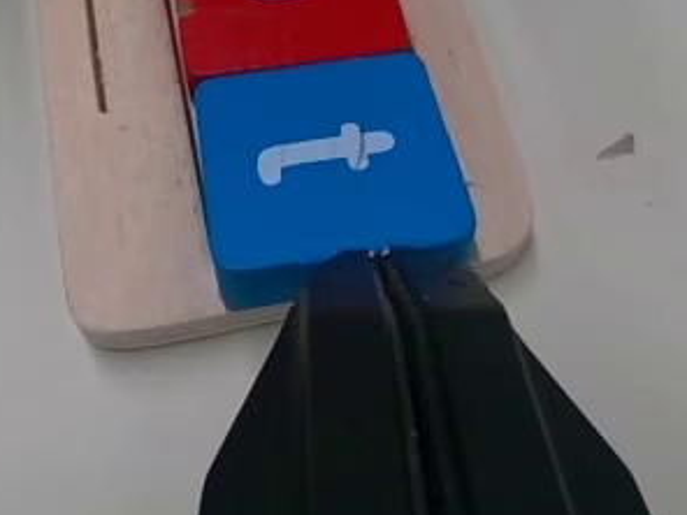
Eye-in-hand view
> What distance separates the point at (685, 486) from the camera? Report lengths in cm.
11.1 cm
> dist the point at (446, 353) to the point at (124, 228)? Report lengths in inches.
2.1 in
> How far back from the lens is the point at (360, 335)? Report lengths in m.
0.076 m
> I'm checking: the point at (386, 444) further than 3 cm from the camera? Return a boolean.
true
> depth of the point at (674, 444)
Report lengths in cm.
11.2 cm
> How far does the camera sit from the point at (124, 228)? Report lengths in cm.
11.2 cm
